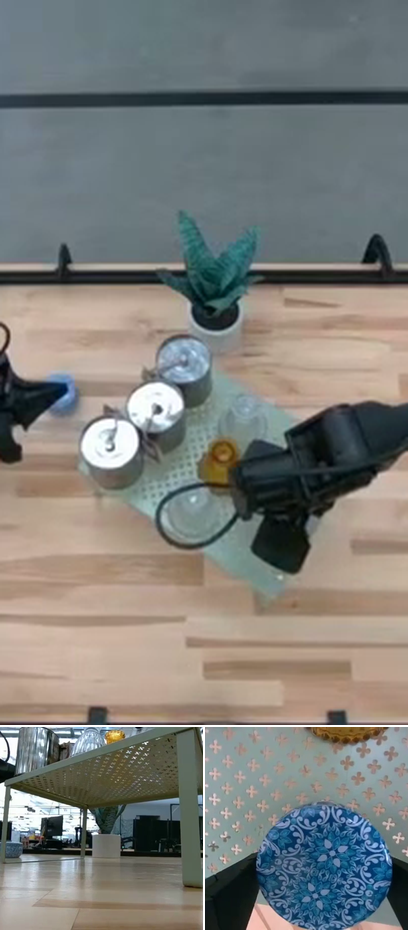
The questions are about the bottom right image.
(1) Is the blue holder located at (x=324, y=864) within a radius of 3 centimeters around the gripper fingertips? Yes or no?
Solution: yes
